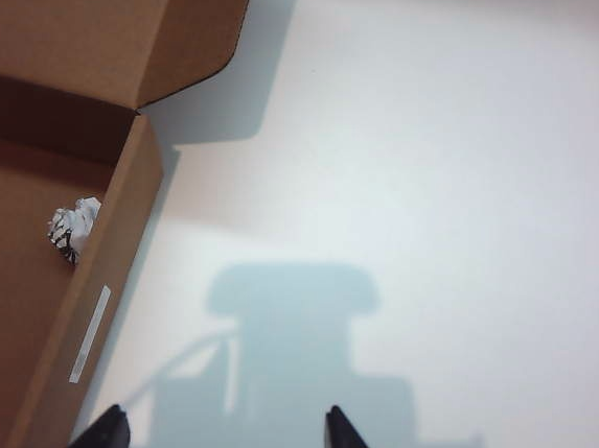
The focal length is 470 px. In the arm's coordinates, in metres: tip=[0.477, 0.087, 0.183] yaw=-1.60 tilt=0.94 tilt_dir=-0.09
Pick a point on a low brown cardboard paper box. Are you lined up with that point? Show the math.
Low brown cardboard paper box: at (45, 74)
Where the gripper would land if lowered straight down: (228, 428)
Offset right in the image ≈ -0.092 m
Offset up in the image ≈ 0.146 m
Image right, in the arm's axes = (cos(yaw), sin(yaw)) = (cos(-1.60), sin(-1.60)) = (-0.029, -1.000)
Image up, in the arm's axes = (-sin(yaw), cos(yaw)) = (1.000, -0.029)
Move = offset right × image right + offset up × image up = -0.092 × (-0.029, -1.000) + 0.146 × (1.000, -0.029) = (0.149, 0.088) m
Goal = tip + move = (0.477, 0.087) + (0.149, 0.088) = (0.626, 0.175) m
Distance to move = √(0.149² + 0.088²) = 0.173 m
Lined up (within 0.02 m)? 0.173 ≥ 0.02, so no
